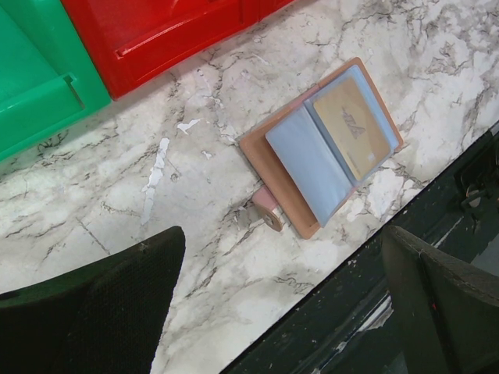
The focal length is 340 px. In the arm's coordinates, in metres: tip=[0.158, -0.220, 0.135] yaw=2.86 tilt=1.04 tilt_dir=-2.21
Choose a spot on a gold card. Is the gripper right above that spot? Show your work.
Gold card: pixel (340, 106)
Where the gripper would land: (202, 224)
Gap right in the picture: about 0.122 m
Gap up in the picture: about 0.107 m
Picture right, in the arm's axes = (cos(yaw), sin(yaw)) = (cos(2.86), sin(2.86)) = (-0.961, 0.278)
Picture up, in the arm's axes = (-sin(yaw), cos(yaw)) = (-0.278, -0.961)
Move = gap right * picture right + gap up * picture up = 0.122 * (-0.961, 0.278) + 0.107 * (-0.278, -0.961) = (-0.147, -0.069) m
Goal = tip + move = (0.158, -0.220) + (-0.147, -0.069) = (0.011, -0.289) m
Length of the move = sqrt((-0.147)^2 + (-0.069)^2) = 0.162 m
Lined up (within 0.02 m)? 0.162 >= 0.02, so no
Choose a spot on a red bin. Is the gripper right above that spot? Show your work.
Red bin: pixel (140, 33)
Where the gripper would land: (202, 224)
Gap right in the picture: about -0.052 m
Gap up in the picture: about 0.114 m
Picture right, in the arm's axes = (cos(yaw), sin(yaw)) = (cos(2.86), sin(2.86)) = (-0.961, 0.278)
Picture up, in the arm's axes = (-sin(yaw), cos(yaw)) = (-0.278, -0.961)
Move = gap right * picture right + gap up * picture up = -0.052 * (-0.961, 0.278) + 0.114 * (-0.278, -0.961) = (0.018, -0.124) m
Goal = tip + move = (0.158, -0.220) + (0.018, -0.124) = (0.176, -0.344) m
Length of the move = sqrt(0.018^2 + (-0.124)^2) = 0.125 m
Lined up (within 0.02 m)? 0.125 >= 0.02, so no
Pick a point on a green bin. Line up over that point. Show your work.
Green bin: pixel (46, 92)
Where the gripper would land: (202, 224)
Gap right in the picture: about -0.095 m
Gap up in the picture: about 0.070 m
Picture right, in the arm's axes = (cos(yaw), sin(yaw)) = (cos(2.86), sin(2.86)) = (-0.961, 0.278)
Picture up, in the arm's axes = (-sin(yaw), cos(yaw)) = (-0.278, -0.961)
Move = gap right * picture right + gap up * picture up = -0.095 * (-0.961, 0.278) + 0.070 * (-0.278, -0.961) = (0.072, -0.094) m
Goal = tip + move = (0.158, -0.220) + (0.072, -0.094) = (0.230, -0.314) m
Length of the move = sqrt(0.072^2 + (-0.094)^2) = 0.118 m
Lined up already (within 0.02 m)? 0.118 >= 0.02, so no
